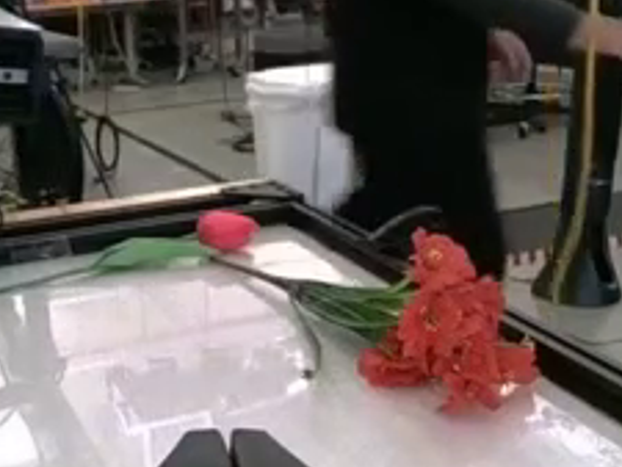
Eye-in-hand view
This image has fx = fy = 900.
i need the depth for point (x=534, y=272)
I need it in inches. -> 130.9 inches.
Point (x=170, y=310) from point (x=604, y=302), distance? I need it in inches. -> 104.6 inches.
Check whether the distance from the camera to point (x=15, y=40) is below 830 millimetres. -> Yes.
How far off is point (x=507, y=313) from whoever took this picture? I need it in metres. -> 0.574 metres.
